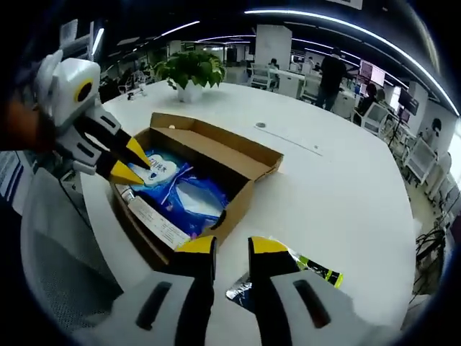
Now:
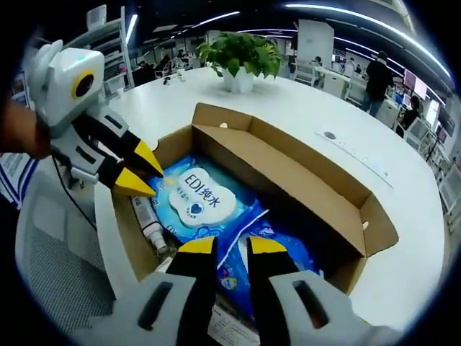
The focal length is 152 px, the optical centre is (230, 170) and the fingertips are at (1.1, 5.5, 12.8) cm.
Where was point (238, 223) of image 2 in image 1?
[175, 176]
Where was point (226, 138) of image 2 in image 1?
[174, 134]
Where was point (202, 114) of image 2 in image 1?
[156, 120]
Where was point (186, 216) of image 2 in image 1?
[148, 180]
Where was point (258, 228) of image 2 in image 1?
[187, 177]
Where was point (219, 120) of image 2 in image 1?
[168, 123]
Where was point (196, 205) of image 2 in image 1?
[153, 173]
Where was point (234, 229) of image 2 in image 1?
[172, 179]
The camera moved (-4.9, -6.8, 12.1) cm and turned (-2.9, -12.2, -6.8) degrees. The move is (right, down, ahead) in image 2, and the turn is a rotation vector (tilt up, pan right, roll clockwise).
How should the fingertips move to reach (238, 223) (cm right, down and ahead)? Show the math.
Match in image 1: (175, 176)
Lens distortion: small
With the camera's turn undone = (175, 176) rotated by (2.9, 12.2, 6.8) degrees = (210, 164)
Shift in y = 164 - 223 = -59 px
Pixels from centre = 164 - 170 = -6 px
Depth = (focal length * move down - pixels from centre * move ahead) / shift = (152 * (-6.8) - (-6) * 12.1) / (-59) = (-1033.6 - (-72.6)) / (-59) = -961 / (-59) = 16.3 cm
Right of the camera: about 0.8 cm
Down from the camera: about 5.8 cm
Offset = (right, down, depth) - fingertips = (0.8, 5.8, 16.3) - (1.1, 5.5, 12.8) = (-0.3, 0.3, 3.5) cm
Would the fingertips close on that exact spot? no
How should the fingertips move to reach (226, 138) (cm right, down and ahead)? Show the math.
Match in image 1: (174, 134)
Lens distortion: too large to triangulate
Estimated depth: about 23.6 cm
Right of the camera: about -0.7 cm
Down from the camera: about -5.1 cm
Offset = (right, down, depth) - fingertips = (-0.7, -5.1, 23.6) - (1.1, 5.5, 12.8) = (-1.8, -10.6, 10.8) cm
Would the fingertips close on that exact spot? no
